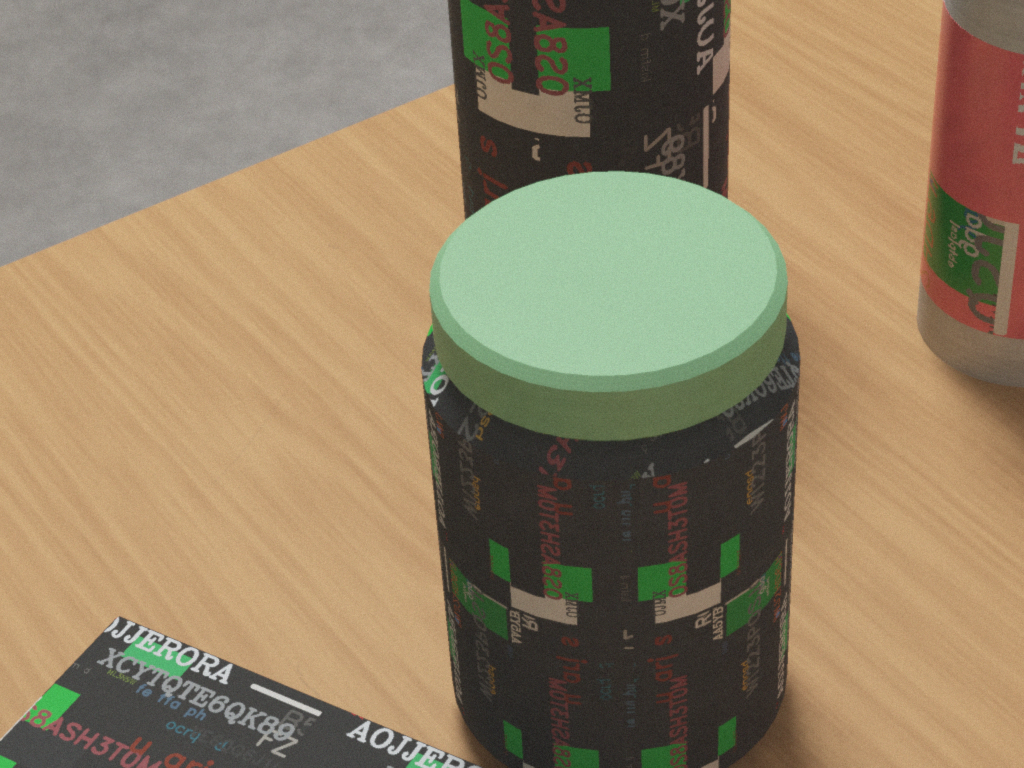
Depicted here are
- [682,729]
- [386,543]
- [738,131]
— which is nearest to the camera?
[682,729]

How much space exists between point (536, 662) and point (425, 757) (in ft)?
0.13

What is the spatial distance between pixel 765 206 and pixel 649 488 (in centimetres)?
23.0

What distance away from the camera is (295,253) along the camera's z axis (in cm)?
60.7

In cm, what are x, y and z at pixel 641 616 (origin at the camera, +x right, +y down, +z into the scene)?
(2.4, 4.3, 41.7)

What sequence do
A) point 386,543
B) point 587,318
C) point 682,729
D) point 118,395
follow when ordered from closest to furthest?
point 587,318, point 682,729, point 386,543, point 118,395

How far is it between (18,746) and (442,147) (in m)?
0.24

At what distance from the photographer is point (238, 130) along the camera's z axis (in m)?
2.17

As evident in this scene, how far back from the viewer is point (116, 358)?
0.58m

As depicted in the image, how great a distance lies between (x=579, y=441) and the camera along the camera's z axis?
15.59 inches

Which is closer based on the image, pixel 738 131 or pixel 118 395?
pixel 118 395

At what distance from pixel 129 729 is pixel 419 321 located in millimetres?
155

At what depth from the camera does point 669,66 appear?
531mm

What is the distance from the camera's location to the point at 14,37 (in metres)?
2.32

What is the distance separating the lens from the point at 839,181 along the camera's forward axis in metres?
0.62

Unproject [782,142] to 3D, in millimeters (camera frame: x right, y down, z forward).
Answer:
(77, -68, 636)

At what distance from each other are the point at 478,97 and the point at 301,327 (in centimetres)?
8.0

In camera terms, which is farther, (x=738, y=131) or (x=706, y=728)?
(x=738, y=131)

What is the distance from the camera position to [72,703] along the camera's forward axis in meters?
0.47

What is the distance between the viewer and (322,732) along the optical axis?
46.3cm

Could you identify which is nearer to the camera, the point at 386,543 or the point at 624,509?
the point at 624,509

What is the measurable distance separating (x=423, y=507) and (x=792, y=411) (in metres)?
0.14

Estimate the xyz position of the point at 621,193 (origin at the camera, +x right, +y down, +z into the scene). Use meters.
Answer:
(0.021, -0.036, 0.427)
